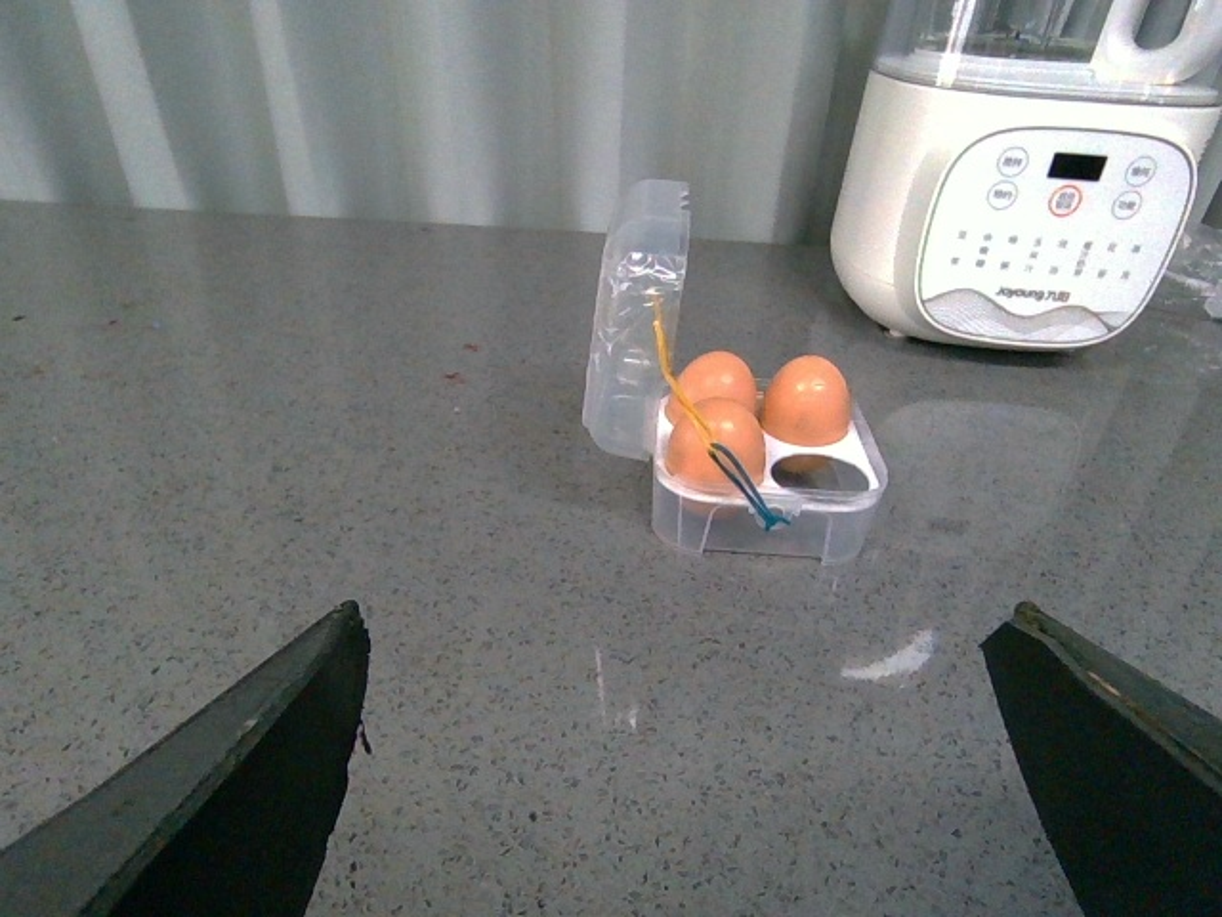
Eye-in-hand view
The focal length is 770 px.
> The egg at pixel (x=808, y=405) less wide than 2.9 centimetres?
No.
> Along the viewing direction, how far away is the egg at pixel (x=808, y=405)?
13.6 inches.
